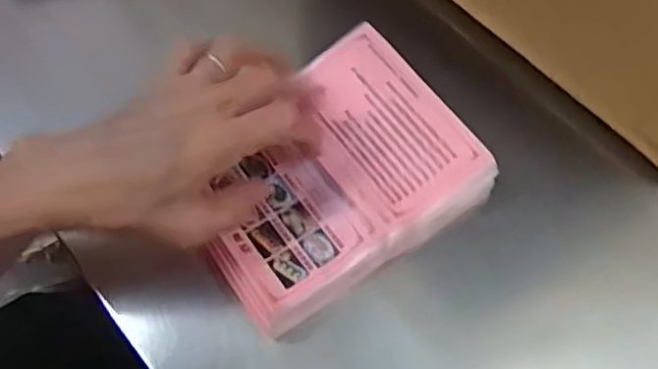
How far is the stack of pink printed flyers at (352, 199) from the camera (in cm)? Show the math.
Endpoints: (217, 267), (440, 99)
Physical size: about 16.9 cm
Size in pixels = sqrt((440 - 217)^2 + (267 - 99)^2) = 279 px
Focal length: about 660 px
Depth = focal length * physical size / size in pixels = 660 * 16.9 / 279 = 40.0 cm
